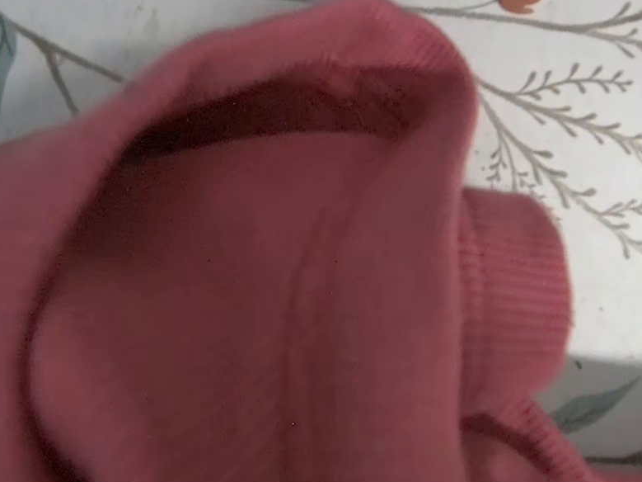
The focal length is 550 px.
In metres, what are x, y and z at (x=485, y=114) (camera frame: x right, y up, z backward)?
(0.041, 0.030, -0.137)

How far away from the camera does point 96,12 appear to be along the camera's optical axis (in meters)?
0.138

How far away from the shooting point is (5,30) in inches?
5.40

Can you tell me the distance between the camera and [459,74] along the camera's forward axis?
0.438ft

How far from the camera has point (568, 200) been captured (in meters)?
0.135

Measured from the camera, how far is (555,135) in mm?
137

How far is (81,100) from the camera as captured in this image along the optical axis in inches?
5.33

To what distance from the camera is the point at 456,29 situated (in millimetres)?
139

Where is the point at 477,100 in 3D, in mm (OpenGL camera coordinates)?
(39, 32, -134)

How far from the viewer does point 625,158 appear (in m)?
0.136

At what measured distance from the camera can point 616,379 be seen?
0.130m
